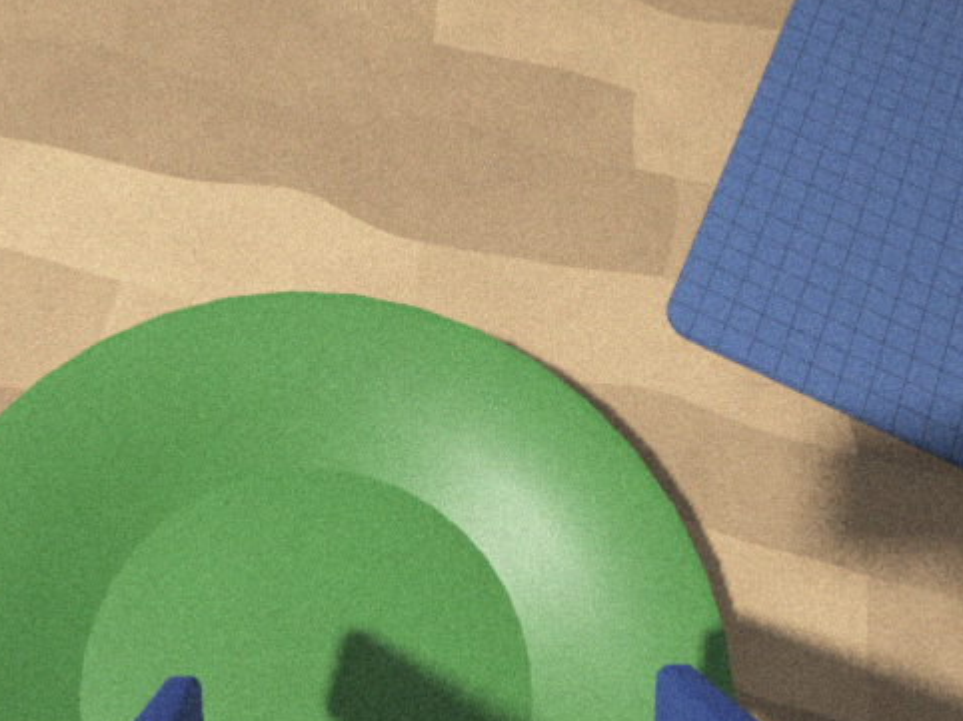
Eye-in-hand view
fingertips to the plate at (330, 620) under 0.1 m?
yes
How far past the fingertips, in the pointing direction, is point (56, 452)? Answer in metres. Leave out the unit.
0.063
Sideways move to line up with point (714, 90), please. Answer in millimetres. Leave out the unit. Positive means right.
101
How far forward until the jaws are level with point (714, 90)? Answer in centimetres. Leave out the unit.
16.6
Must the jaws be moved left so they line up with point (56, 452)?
yes
